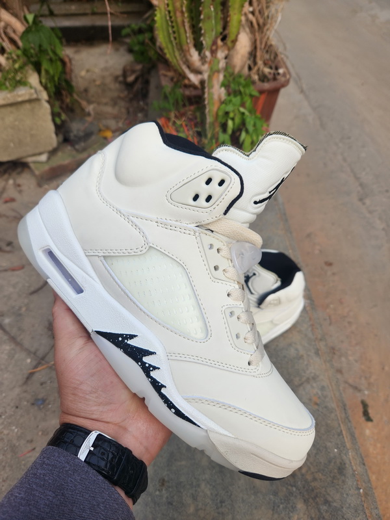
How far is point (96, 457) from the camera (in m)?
0.23
